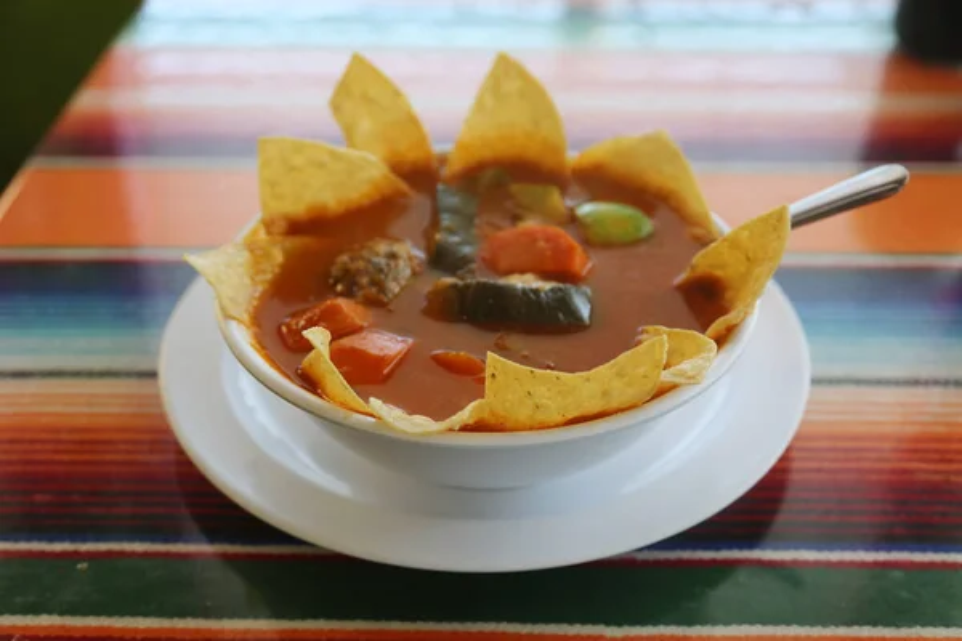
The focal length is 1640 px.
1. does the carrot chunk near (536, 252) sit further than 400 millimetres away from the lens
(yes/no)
Yes
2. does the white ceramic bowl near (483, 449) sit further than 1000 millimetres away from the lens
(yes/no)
No
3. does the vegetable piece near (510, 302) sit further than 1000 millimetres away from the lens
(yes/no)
No
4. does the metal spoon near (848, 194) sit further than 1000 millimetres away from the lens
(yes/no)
No
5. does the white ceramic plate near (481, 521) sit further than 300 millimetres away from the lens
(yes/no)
Yes
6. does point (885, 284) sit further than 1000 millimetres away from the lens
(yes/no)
No
